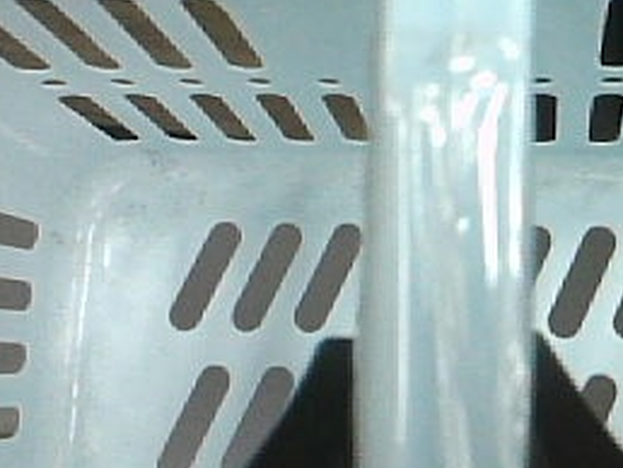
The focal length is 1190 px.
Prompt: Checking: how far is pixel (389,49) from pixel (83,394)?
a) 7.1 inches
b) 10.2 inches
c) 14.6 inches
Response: b)

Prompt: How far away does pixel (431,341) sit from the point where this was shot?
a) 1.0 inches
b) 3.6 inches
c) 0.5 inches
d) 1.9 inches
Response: b)

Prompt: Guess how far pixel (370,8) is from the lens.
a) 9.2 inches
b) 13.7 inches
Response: a)

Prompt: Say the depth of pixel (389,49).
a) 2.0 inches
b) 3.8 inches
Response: b)

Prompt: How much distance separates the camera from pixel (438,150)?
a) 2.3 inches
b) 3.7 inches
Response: b)

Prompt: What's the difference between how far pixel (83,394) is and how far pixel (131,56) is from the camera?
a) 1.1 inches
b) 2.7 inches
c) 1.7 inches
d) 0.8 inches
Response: b)

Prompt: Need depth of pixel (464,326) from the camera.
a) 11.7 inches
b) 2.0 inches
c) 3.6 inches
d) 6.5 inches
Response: c)

